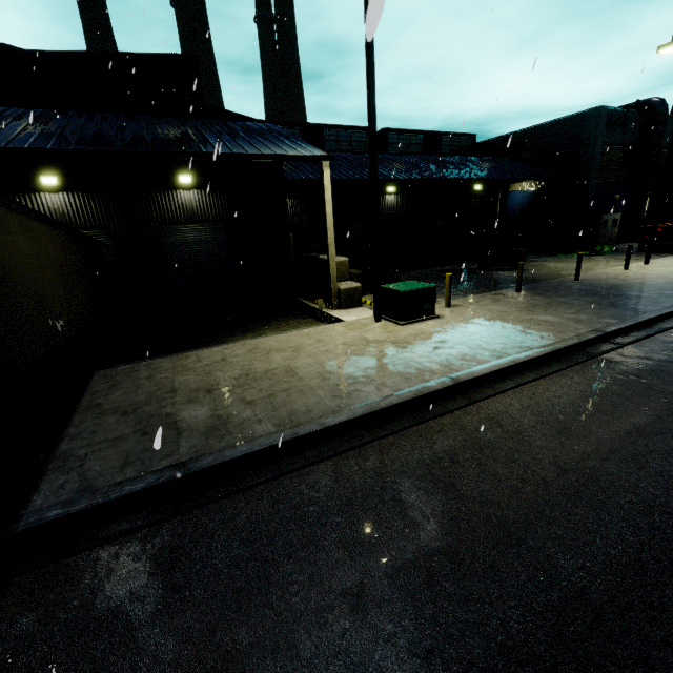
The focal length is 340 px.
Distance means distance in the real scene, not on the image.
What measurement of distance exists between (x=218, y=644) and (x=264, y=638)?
396mm

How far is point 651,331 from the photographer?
9023 millimetres

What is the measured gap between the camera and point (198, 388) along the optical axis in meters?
7.09

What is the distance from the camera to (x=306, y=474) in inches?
189

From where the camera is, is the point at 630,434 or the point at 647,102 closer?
the point at 630,434

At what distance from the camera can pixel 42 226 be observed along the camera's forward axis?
711 centimetres

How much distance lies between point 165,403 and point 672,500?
7.77m

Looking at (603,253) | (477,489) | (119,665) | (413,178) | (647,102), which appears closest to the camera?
(119,665)

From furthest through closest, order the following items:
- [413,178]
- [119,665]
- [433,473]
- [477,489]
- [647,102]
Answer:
[647,102], [413,178], [433,473], [477,489], [119,665]

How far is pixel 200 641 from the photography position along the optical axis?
291 cm

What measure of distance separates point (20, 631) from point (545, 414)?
7172 mm

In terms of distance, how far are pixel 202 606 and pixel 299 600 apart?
921 mm

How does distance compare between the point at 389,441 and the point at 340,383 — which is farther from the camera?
the point at 340,383

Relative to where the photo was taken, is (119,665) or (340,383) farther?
(340,383)

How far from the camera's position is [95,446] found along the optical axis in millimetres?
5336

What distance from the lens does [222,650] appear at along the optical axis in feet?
9.32

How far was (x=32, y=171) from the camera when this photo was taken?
1316cm

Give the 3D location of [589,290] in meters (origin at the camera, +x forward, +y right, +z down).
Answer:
(13.10, 9.85, -1.78)

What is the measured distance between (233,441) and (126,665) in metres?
2.68

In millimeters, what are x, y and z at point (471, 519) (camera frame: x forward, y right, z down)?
(3896, 1565, 2125)

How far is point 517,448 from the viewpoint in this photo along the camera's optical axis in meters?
5.02

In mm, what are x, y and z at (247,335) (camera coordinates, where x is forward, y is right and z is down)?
(12773, -3373, -20)

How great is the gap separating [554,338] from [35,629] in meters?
10.2
